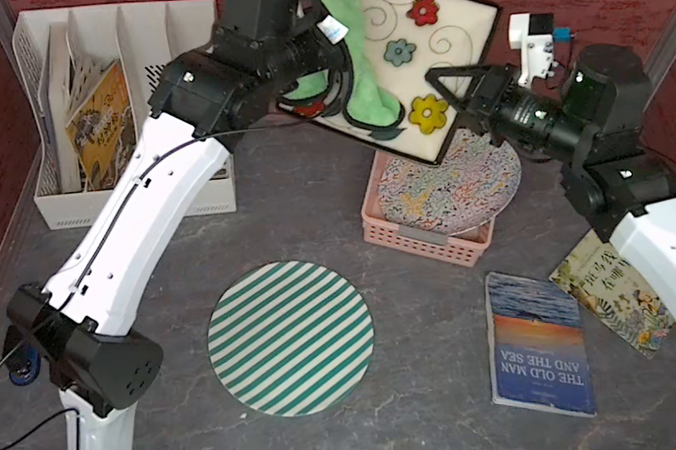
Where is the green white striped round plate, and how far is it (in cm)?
(287, 338), 92.9 cm
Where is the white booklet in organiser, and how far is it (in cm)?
(57, 80), 94.8 cm
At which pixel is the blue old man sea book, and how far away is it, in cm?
(537, 326), 93.6 cm
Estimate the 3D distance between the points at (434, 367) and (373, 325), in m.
0.109
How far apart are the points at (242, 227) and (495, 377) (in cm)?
48.2
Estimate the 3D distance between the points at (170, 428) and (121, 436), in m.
0.278
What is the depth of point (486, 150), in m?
1.088
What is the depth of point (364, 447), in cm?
83.6
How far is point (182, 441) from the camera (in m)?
0.838
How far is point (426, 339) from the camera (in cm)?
93.7
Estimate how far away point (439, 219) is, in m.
1.020
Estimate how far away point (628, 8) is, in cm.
107.3
